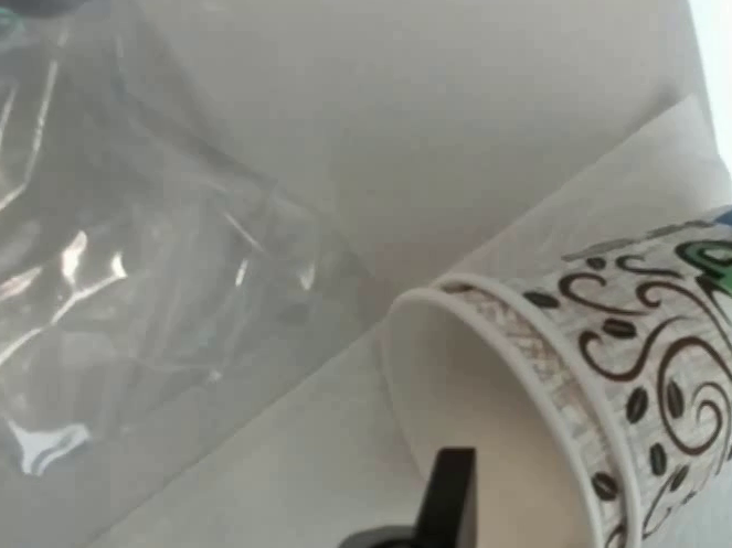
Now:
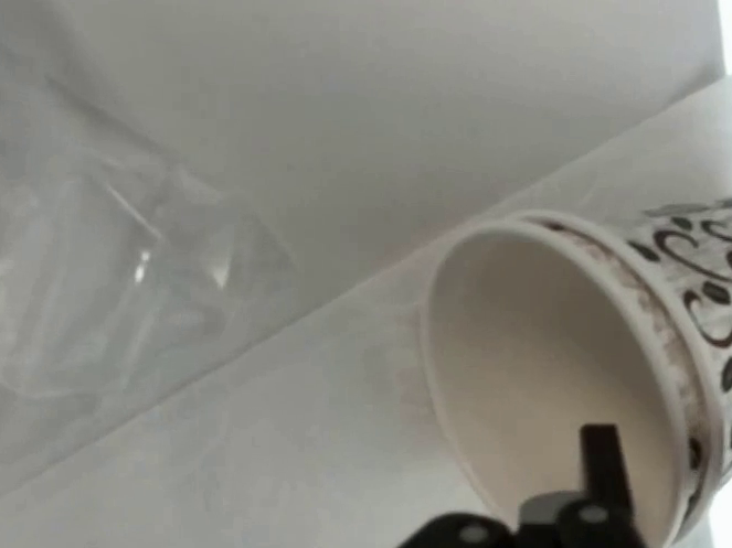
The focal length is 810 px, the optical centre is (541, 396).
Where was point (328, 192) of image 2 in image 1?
[396, 208]
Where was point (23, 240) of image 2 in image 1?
[155, 253]
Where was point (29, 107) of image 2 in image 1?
[161, 149]
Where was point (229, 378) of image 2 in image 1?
[313, 365]
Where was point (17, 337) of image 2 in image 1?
[149, 329]
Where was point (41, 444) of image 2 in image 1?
[166, 415]
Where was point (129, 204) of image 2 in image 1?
[235, 222]
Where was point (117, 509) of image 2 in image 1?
[223, 470]
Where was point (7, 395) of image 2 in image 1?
[141, 374]
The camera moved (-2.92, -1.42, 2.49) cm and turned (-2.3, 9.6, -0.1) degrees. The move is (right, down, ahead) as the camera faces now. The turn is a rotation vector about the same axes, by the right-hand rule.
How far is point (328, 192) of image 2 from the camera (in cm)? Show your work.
Match in image 1: (396, 208)
Lens distortion: small
Corrected for the turn = (396, 208) rotated by (2.3, -9.6, 0.1) degrees = (248, 163)
Shift in x = 248 - 328 = -80 px
Pixels from centre = 248 - 541 = -293 px
Depth = (focal length * move right - pixels from centre * move ahead) / shift = (810 * (-2.92) - (-293) * 2.49) / (-80) = (-2365.2 - (-729.57)) / (-80) = -1635.63 / (-80) = 20.4 cm
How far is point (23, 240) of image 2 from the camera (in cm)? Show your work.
Match in image 1: (155, 253)
Lens distortion: small
Corrected for the turn = (155, 253) rotated by (2.3, -9.6, 0.1) degrees = (-32, 202)
Shift in x = -32 - 23 = -55 px
Pixels from centre = -32 - 541 = -573 px
Depth = (focal length * move right - pixels from centre * move ahead) / shift = (810 * (-2.92) - (-573) * 2.49) / (-55) = (-2365.2 - (-1426.77)) / (-55) = -938.43 / (-55) = 17.1 cm
